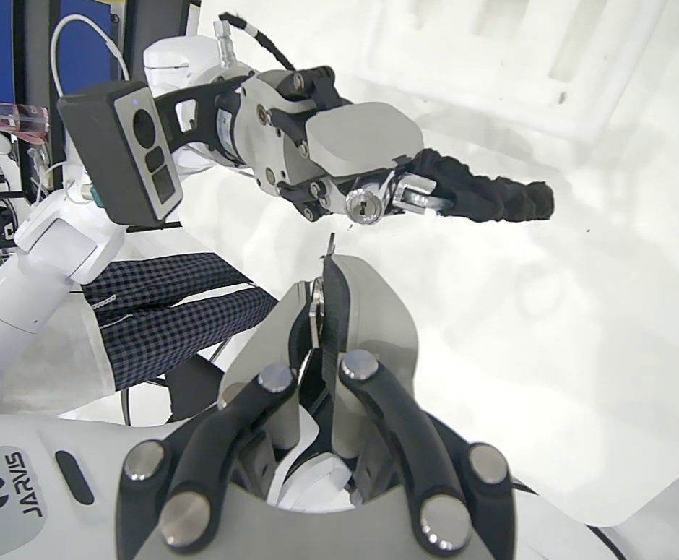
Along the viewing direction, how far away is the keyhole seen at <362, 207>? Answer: The depth is 6.3 inches.
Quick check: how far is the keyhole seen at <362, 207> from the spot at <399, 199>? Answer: Looks like 0.9 inches.
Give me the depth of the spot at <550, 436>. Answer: 17.9 inches, roughly.
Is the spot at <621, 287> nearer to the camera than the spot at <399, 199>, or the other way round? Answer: The spot at <399, 199> is in front.
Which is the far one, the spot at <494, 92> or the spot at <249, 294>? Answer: It's the spot at <249, 294>.
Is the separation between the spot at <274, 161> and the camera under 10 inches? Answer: Yes.
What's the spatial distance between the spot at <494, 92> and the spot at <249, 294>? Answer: roughly 39.2 inches
